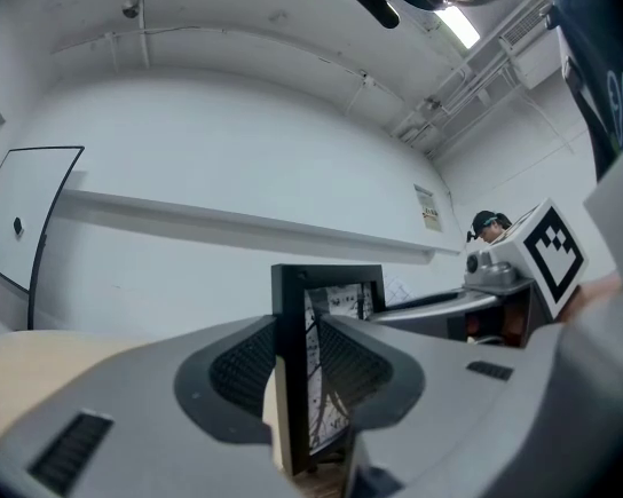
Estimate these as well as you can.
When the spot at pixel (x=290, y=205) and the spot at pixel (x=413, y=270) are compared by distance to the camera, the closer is the spot at pixel (x=290, y=205).
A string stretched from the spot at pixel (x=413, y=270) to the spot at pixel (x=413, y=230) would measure 380 mm.
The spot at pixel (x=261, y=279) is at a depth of 1001 mm.
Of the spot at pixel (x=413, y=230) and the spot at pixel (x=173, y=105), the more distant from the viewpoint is the spot at pixel (x=413, y=230).
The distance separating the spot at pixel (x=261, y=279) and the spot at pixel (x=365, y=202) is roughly 976 mm.
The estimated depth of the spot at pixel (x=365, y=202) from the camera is 1323 mm.
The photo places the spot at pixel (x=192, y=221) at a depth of 903 mm.
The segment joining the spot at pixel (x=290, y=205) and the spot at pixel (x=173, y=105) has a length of 1279 mm.
